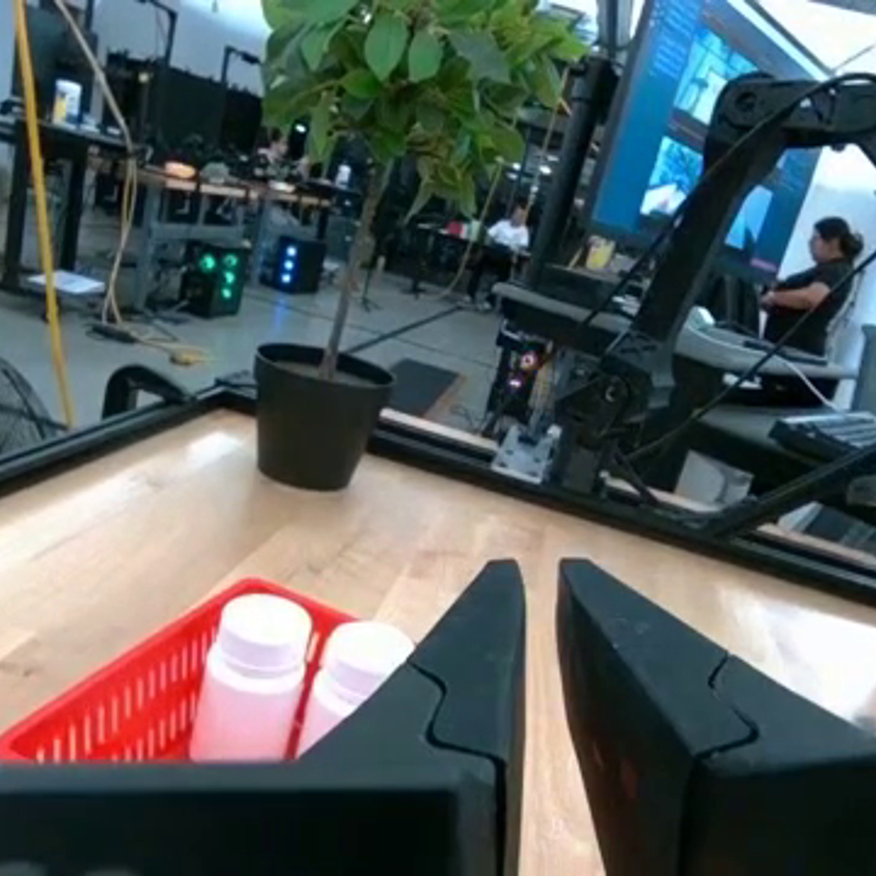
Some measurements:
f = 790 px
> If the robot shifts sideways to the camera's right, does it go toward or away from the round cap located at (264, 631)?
Away from.
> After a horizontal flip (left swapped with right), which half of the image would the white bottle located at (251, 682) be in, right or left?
Right.
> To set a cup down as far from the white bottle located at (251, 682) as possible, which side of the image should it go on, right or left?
Right.
